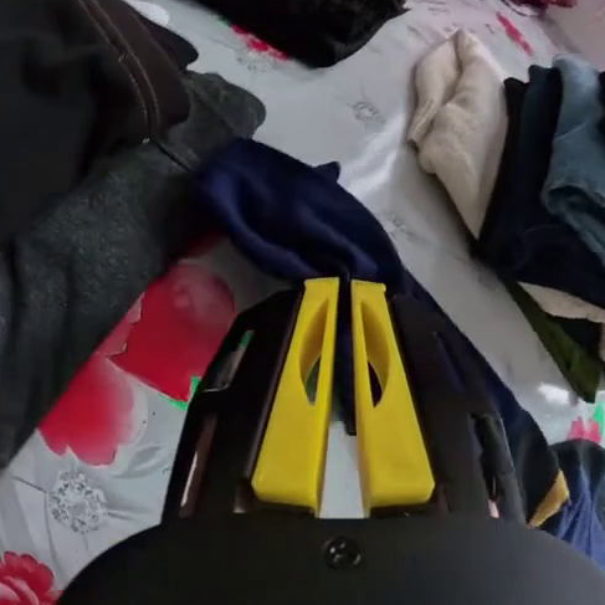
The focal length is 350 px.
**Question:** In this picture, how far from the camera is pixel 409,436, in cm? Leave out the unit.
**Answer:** 7

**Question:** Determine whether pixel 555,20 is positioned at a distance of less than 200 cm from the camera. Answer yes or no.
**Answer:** yes

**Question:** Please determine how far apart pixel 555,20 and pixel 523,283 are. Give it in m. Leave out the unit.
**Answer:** 1.65

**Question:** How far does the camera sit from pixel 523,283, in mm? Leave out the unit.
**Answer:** 327

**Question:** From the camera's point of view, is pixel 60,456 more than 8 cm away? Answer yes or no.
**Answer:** yes

